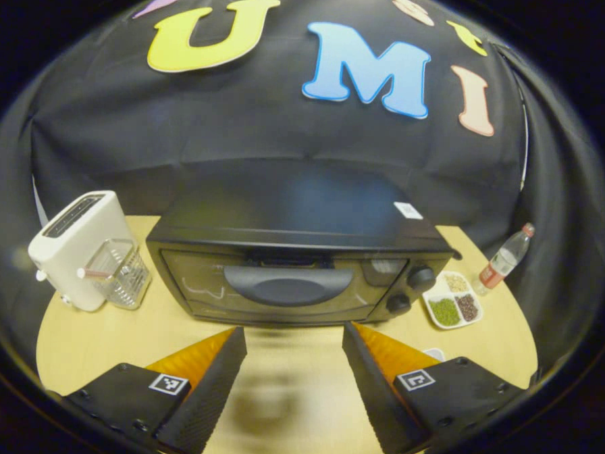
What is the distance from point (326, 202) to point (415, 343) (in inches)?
12.75

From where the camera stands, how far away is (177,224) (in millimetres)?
198

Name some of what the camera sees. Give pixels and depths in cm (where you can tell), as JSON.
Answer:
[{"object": "white toaster", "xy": [75, 245]}, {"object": "plastic bottle", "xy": [505, 259]}, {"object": "curved handle", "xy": [287, 284], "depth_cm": 18.4}, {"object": "clear ribbed container", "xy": [124, 274]}, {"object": "worktop", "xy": [125, 330], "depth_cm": 23.4}]

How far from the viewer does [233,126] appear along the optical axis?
1.484ft

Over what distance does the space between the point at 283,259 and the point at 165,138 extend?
1.622 feet

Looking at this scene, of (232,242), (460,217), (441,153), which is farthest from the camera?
(460,217)

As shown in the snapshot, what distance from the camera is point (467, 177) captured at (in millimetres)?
573

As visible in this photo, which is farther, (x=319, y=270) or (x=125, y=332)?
(x=125, y=332)

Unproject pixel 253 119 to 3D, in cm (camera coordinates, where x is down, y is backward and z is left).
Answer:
(-29.6, -45.1, 11.3)

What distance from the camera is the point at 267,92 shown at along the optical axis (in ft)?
1.373

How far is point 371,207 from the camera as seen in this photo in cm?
27.5

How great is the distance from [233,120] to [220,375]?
54.0 cm

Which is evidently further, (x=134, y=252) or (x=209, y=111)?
(x=209, y=111)

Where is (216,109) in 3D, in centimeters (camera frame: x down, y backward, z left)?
(-32.3, -41.9, 20.1)

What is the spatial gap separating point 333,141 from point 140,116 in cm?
51.9

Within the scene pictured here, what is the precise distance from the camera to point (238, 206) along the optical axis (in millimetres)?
240

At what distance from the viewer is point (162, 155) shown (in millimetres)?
446

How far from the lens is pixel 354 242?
203 millimetres
